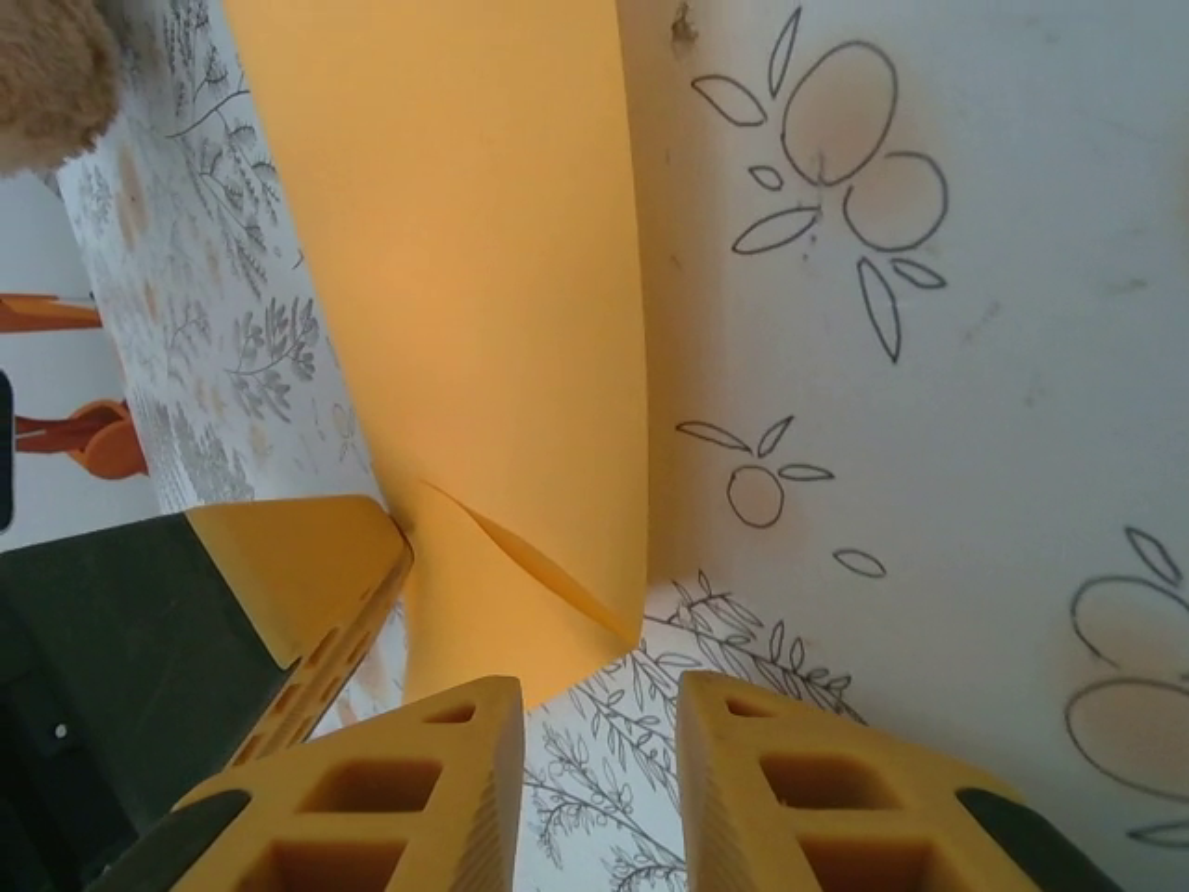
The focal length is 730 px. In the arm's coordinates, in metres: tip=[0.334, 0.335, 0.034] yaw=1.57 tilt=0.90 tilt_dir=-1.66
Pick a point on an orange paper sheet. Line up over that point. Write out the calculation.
Orange paper sheet: pixel (448, 138)
Where the gripper would land: (699, 654)
Offset right in the picture ~ -0.052 m
Offset up in the picture ~ 0.068 m
Picture right, in the arm's axes = (cos(yaw), sin(yaw)) = (cos(1.57), sin(1.57)) = (0.001, 1.000)
Picture up, in the arm's axes = (-sin(yaw), cos(yaw)) = (-1.000, 0.001)
Move = offset right * picture right + offset up * picture up = -0.052 * (0.001, 1.000) + 0.068 * (-1.000, 0.001) = (-0.068, -0.052) m
Goal = tip + move = (0.334, 0.335) + (-0.068, -0.052) = (0.266, 0.283) m
Length of the move = sqrt((-0.068)**2 + (-0.052)**2) = 0.086 m
Lined up already (within 0.02 m)? 0.086 >= 0.02, so no
